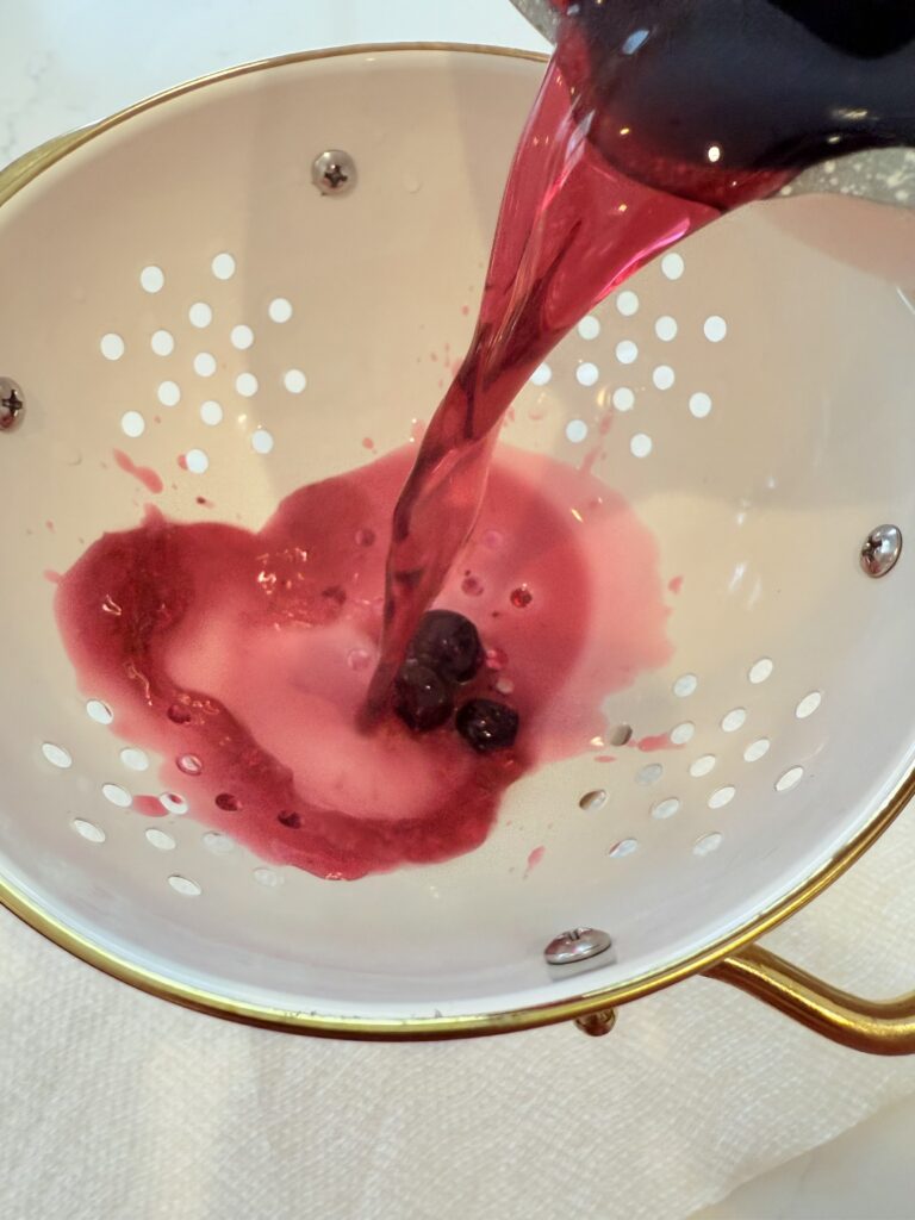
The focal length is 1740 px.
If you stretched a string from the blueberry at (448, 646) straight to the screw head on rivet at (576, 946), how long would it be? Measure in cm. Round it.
10 centimetres.
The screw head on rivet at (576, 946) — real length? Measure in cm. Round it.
1 centimetre.
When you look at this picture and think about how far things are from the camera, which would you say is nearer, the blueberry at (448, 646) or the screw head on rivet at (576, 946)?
The screw head on rivet.
